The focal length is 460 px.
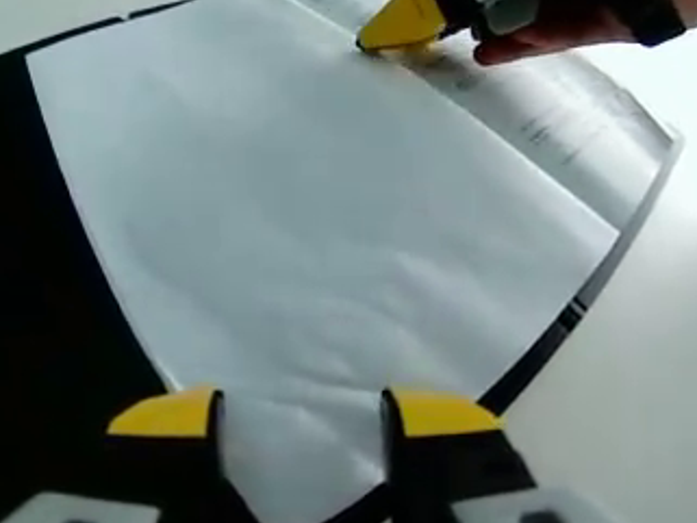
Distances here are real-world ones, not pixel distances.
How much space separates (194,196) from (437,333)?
0.10m

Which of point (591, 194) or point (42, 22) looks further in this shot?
point (42, 22)

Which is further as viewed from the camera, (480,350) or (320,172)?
(320,172)

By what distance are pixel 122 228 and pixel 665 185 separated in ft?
1.00

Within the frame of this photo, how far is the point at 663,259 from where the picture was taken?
20.1cm

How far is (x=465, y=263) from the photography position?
0.558 feet

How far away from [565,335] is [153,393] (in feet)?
0.48

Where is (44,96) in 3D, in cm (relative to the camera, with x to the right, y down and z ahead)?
(-16.2, -8.3, 19.3)

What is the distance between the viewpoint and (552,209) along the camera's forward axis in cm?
19.3

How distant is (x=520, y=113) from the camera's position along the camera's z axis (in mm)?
232

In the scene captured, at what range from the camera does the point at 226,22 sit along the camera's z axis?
254 millimetres

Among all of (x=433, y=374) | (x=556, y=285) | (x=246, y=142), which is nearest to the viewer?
(x=433, y=374)

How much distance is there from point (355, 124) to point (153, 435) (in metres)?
0.16

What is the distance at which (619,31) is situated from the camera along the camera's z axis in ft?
0.65

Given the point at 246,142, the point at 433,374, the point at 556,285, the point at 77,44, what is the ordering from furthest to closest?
the point at 77,44, the point at 246,142, the point at 556,285, the point at 433,374

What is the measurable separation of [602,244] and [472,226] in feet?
0.22

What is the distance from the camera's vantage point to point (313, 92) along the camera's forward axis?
21.9 centimetres

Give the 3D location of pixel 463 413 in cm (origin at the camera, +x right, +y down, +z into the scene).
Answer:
(2.7, 3.6, 10.0)

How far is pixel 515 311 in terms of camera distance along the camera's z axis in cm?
16.1

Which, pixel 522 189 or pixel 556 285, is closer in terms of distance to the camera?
pixel 556 285

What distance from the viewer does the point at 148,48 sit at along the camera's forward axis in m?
0.23

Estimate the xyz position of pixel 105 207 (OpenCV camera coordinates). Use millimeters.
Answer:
(-94, -19, 160)

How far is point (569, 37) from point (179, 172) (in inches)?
8.40
